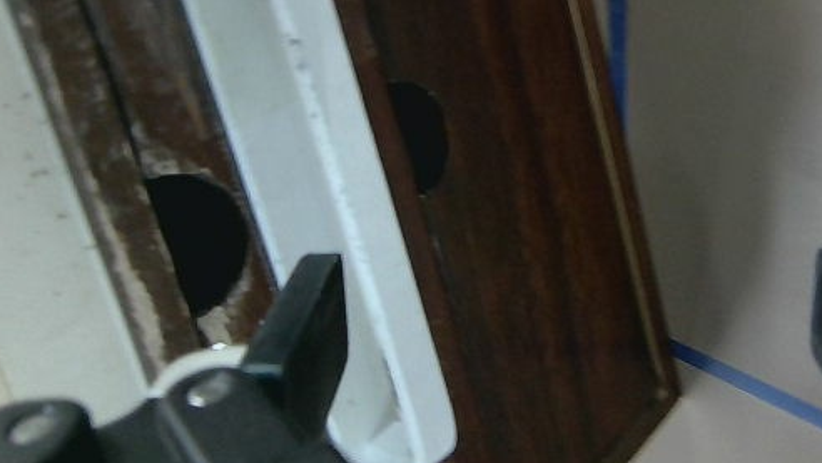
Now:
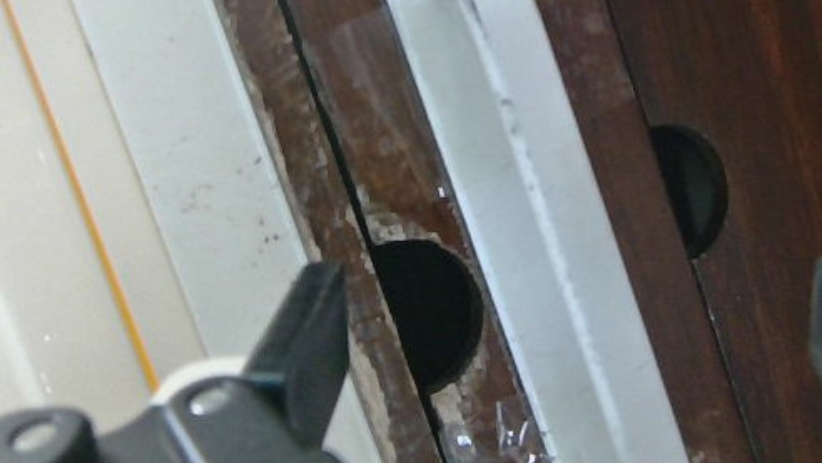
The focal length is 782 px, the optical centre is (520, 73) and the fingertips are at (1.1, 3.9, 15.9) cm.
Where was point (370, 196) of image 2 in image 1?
[145, 132]
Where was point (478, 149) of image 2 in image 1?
[250, 91]
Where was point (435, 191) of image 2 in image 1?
[207, 129]
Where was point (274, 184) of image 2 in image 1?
[44, 119]
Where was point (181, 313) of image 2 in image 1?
out of view
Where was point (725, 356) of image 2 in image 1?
[445, 274]
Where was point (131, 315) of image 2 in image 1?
out of view
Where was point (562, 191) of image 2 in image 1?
[340, 119]
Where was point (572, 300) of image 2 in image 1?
[345, 209]
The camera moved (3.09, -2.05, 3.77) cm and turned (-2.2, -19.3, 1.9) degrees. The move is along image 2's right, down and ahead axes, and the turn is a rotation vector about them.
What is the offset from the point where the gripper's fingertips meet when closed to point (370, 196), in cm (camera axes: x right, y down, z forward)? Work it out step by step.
Same point in image 1: (145, 132)
Lens distortion: small
Corrected for the turn = (145, 132) rotated by (2.2, 19.3, -1.9) degrees = (435, 105)
Parallax in y = 105 - 196 = -91 px
Pixels from centre = 105 - 73 = 32 px
Depth = (focal length * move down - pixels from centre * move ahead) / parallax = (782 * (-2.05) - 32 * 3.77) / (-91) = (-1603.1 - 120.64) / (-91) = -1723.74 / (-91) = 18.9 cm
Right of the camera = (x - centre x) * depth / focal length = (370 - 520) * 18.9 / 782 = -3.6 cm
Down from the camera = (y - centre y) * depth / focal length = (196 - 73) * 18.9 / 782 = 3.0 cm
From the fingertips = (right, down, depth) - fingertips = (-3.6, 3.0, 18.9) - (1.1, 3.9, 15.9) = (-4.7, -0.9, 3.0) cm
Would closing now pinch that exact spot? no
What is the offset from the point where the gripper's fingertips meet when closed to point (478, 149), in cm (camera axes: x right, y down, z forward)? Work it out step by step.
Same point in image 1: (250, 91)
Lens distortion: small
Corrected for the turn = (250, 91) rotated by (2.2, 19.3, -1.9) degrees = (524, 65)
Parallax in y = 65 - 149 = -84 px
Pixels from centre = 65 - 73 = -8 px
Depth = (focal length * move down - pixels from centre * move ahead) / parallax = (782 * (-2.05) - (-8) * 3.77) / (-84) = (-1603.1 - (-30.16)) / (-84) = -1572.94 / (-84) = 18.7 cm
Right of the camera = (x - centre x) * depth / focal length = (478 - 520) * 18.7 / 782 = -1.0 cm
Down from the camera = (y - centre y) * depth / focal length = (149 - 73) * 18.7 / 782 = 1.8 cm
From the fingertips = (right, down, depth) - fingertips = (-1.0, 1.8, 18.7) - (1.1, 3.9, 15.9) = (-2.1, -2.1, 2.8) cm
Would closing now pinch that exact spot? no
